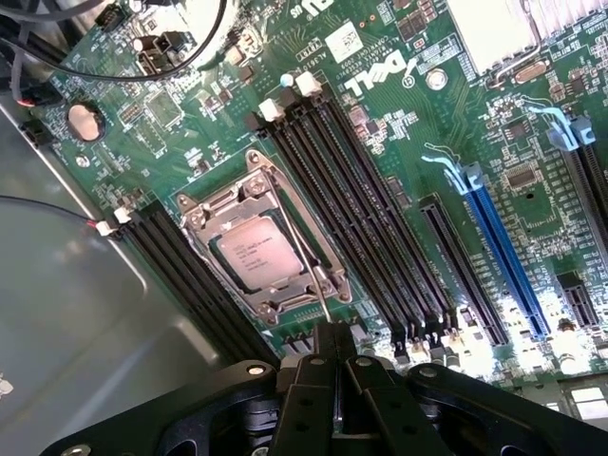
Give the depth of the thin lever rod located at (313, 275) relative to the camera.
21.1 cm
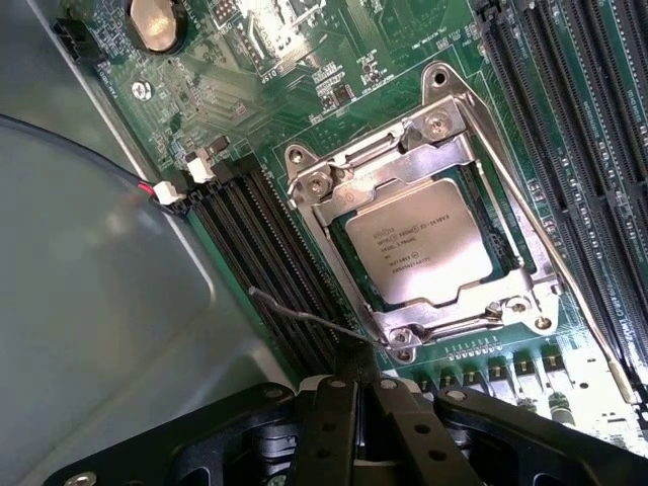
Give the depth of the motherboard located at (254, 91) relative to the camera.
14.7 cm
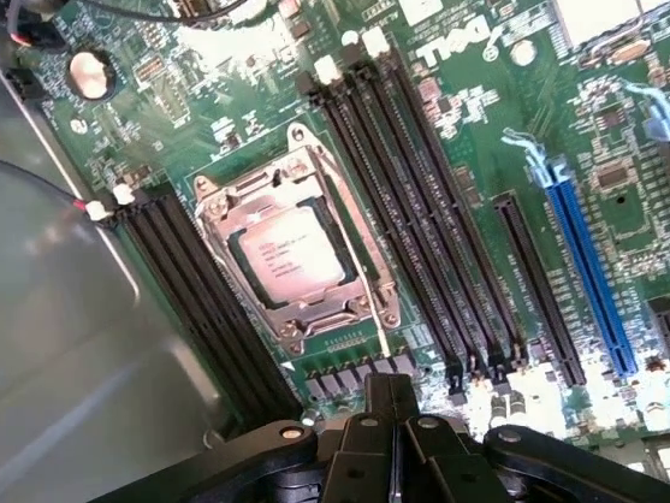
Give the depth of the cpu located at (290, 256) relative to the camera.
22.2 cm
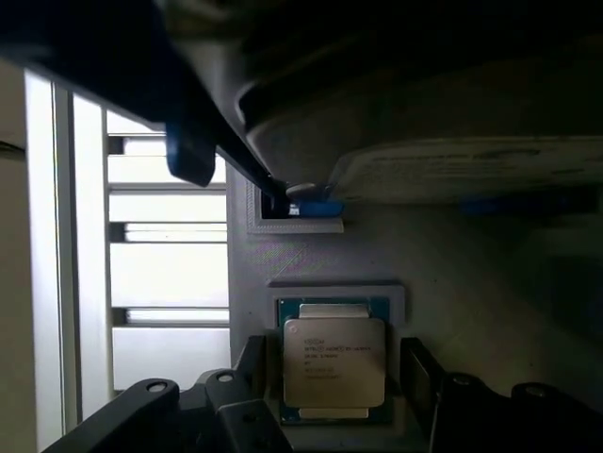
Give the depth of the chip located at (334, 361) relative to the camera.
14.7 cm
